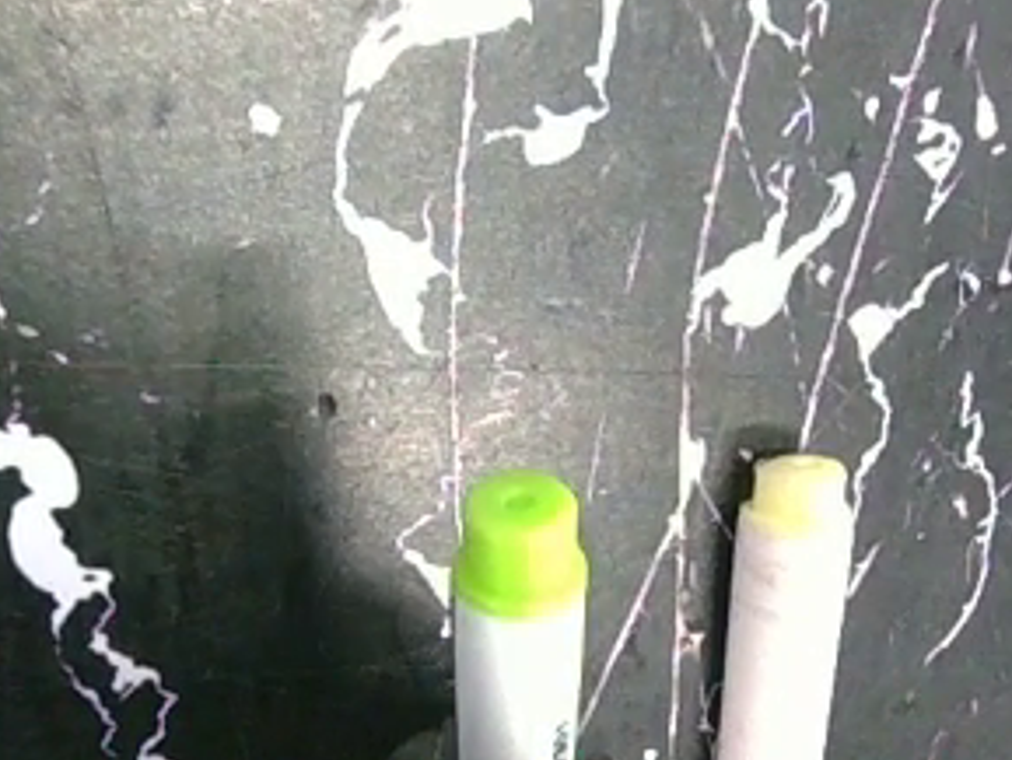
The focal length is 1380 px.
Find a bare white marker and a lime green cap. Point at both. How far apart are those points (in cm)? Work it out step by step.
Bare white marker: pixel (793, 530), depth: about 15.2 cm
Lime green cap: pixel (523, 565), depth: about 10.4 cm
Difference across the image: about 3.0 cm
Depth difference = 15.2 - 10.4 = 4.8 cm
Distance = sqrt(difference across the image^2 + depth difference^2) = sqrt(3.0^2 + 4.8^2) = 5.7 cm
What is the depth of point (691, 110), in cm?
13.6
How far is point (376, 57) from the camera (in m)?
0.120
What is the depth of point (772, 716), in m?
0.162
